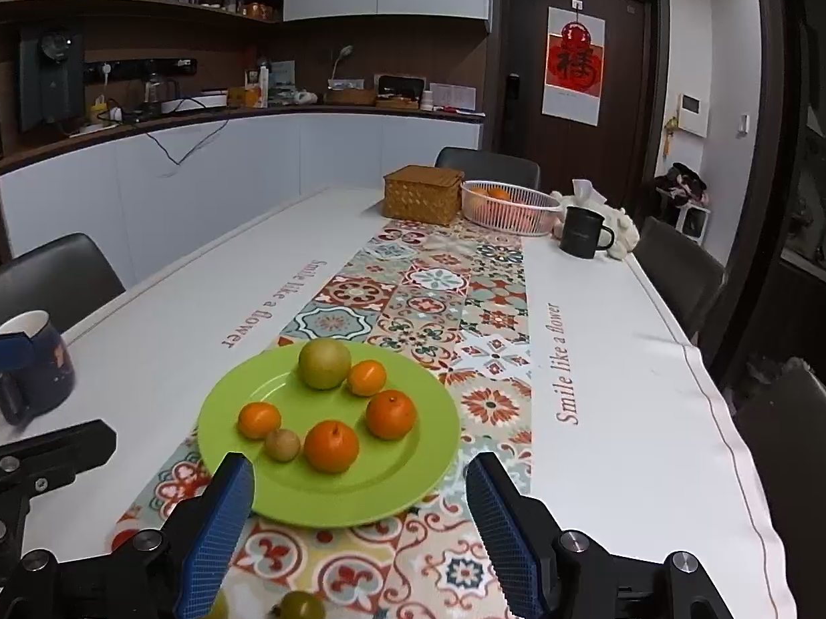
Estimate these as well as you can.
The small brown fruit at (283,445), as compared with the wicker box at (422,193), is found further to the left in the image.
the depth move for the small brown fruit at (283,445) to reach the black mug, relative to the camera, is farther
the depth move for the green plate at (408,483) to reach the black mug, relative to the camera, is farther
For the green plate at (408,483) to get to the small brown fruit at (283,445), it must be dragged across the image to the left.
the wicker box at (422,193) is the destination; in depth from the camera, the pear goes farther
